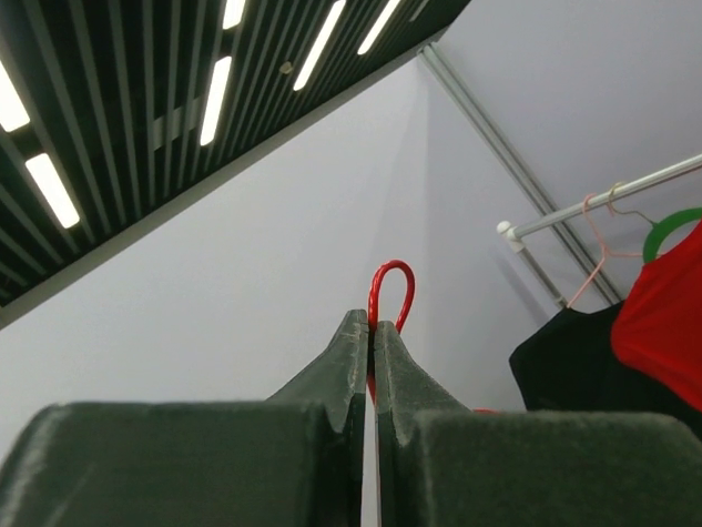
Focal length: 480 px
Tell me if the point at (29, 483) is nearer to the camera than 75mm. Reply YES or NO. -> YES.
Find out if the point at (606, 312) is farther than 2000mm from the camera
Reply YES or NO. -> NO.
Distance between the point at (597, 103) and the point at (29, 483) please
(Unit: mm) -> 941
